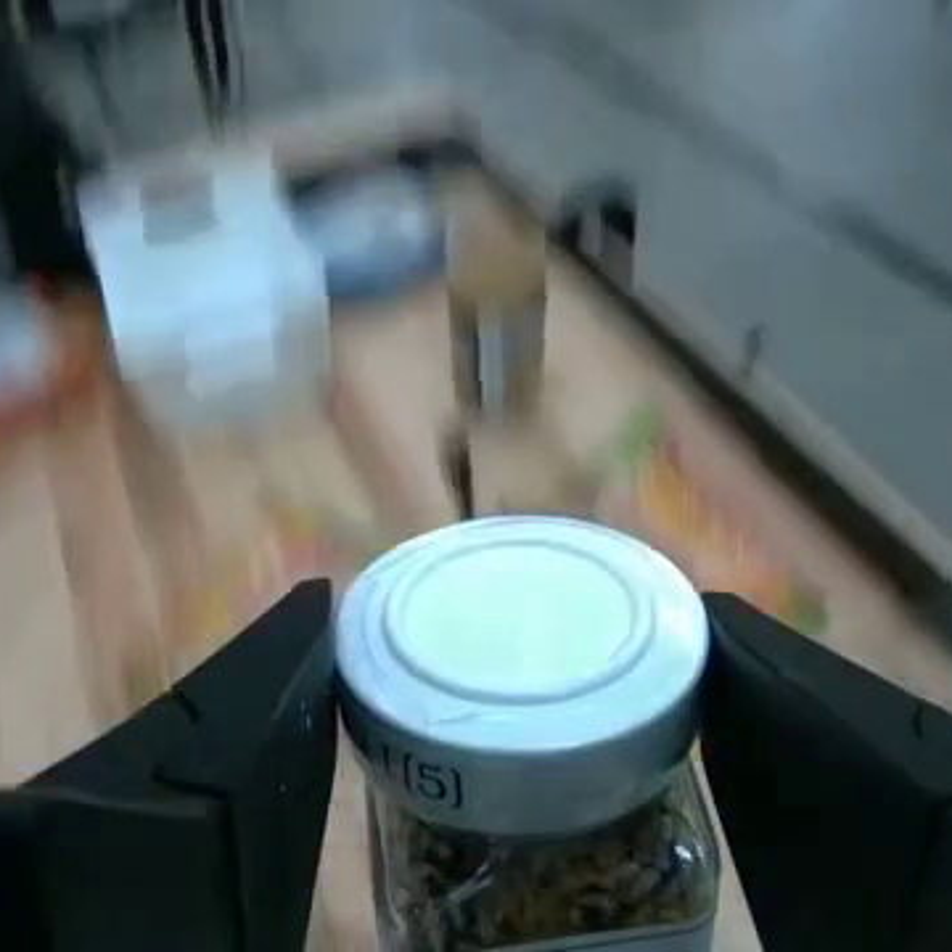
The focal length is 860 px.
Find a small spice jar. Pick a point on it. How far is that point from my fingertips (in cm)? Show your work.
Where the fingertips would meet: pixel (523, 626), depth ≈ 10.9 cm
Small spice jar: pixel (524, 630), depth ≈ 9.7 cm
Ahead = object depth − fingertip depth = 9.7 − 10.9 = -1.2 cm
Right of the fingertips ≈ -0.1 cm
Down from the fingertips ≈ -0.1 cm
Distance = √(ahead² + right² + down²) = √((-1.2)² + (-0.1)² + (-0.1)²) = 1.2 cm
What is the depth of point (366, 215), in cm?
65.6
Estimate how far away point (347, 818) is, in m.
0.387
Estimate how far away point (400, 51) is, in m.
3.051
